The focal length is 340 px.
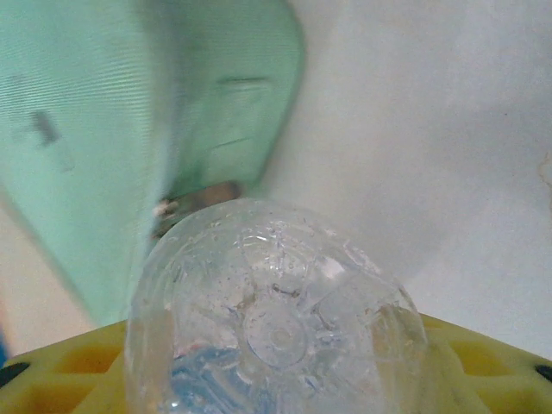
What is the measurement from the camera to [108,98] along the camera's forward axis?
0.138 meters

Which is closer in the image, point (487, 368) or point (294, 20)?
point (487, 368)

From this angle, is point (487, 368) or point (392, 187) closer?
point (487, 368)

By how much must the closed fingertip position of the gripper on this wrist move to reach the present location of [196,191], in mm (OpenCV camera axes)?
(-38, -41, 65)

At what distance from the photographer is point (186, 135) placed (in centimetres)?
13.6

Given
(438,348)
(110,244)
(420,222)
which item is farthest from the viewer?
(110,244)

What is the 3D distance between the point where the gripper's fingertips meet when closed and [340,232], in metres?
0.109

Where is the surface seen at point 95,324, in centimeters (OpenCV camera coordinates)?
(-13.9, 9.1, 26.1)

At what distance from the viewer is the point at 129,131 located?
0.443ft

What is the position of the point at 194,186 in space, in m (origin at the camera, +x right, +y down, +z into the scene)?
(-0.037, -0.009, 0.157)

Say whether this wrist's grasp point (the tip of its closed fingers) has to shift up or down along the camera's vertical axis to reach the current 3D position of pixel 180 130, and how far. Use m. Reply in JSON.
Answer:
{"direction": "up", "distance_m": 0.063}

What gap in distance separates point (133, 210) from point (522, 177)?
0.545 feet

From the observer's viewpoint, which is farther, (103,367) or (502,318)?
(502,318)

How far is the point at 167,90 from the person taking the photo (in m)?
0.119

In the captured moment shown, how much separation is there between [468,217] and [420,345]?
0.319ft

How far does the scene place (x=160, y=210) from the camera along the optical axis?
0.152 meters

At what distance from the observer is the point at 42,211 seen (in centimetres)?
25.5

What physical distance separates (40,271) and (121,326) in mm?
384

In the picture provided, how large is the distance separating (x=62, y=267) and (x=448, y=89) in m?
0.294

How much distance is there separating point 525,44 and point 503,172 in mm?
46

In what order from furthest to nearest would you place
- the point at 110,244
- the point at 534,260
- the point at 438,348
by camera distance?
the point at 110,244
the point at 534,260
the point at 438,348

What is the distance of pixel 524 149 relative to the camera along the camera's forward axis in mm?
128

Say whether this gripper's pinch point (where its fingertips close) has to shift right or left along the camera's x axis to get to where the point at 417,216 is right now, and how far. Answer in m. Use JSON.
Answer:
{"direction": "right", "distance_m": 0.068}

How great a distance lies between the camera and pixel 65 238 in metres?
0.244

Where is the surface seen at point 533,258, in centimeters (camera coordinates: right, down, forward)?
(10.7, 2.1, 13.8)

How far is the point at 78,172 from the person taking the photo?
190 millimetres

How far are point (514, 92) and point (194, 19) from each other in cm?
12.0
